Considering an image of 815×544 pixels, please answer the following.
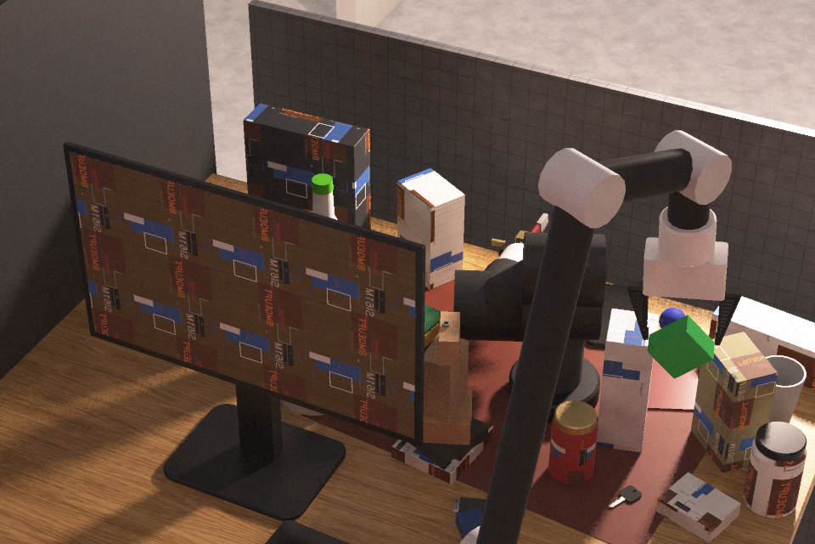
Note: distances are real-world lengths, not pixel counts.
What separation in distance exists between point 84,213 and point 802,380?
1.02 m

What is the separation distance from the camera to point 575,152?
1.69m

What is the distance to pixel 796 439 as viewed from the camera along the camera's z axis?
7.149 ft

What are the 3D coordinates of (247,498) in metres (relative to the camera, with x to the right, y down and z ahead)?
(-0.219, 0.310, 2.243)

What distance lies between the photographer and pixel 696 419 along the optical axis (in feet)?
7.69

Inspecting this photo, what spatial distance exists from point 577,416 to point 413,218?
20.13 inches

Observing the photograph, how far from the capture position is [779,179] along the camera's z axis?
2627 mm

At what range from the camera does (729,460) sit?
2.29 metres

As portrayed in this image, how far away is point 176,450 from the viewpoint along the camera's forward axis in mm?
2320

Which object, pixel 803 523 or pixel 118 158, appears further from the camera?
pixel 803 523

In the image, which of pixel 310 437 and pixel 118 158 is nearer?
pixel 118 158

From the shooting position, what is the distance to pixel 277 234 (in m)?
2.04

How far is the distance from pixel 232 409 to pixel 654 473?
61.4 cm

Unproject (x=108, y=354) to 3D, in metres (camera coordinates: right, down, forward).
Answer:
(-0.457, 0.126, 2.502)

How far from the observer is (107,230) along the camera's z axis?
2.18m

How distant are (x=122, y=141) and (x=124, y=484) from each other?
1.960ft

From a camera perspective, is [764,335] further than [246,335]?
Yes
